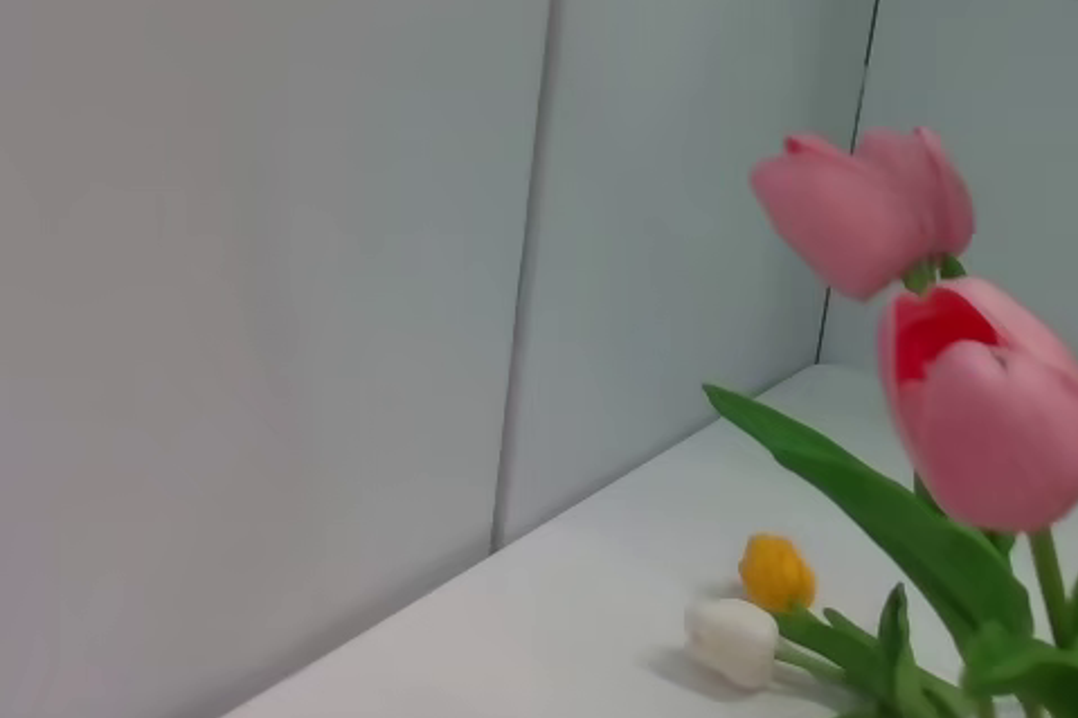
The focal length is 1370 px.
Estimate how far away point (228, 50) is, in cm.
51.2
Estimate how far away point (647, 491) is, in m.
0.829
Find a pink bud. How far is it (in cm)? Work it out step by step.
Pixel: (1002, 424)
Edge pixels: (915, 298), (1063, 515)
Apparent size = sqrt((1063 - 915)^2 + (515 - 298)^2) = 263 px
Actual size ≈ 4.3 cm
Depth = focal length * actual size / apparent size = 1370 * 4.3 / 263 = 22.4 cm
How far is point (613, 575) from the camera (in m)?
0.728
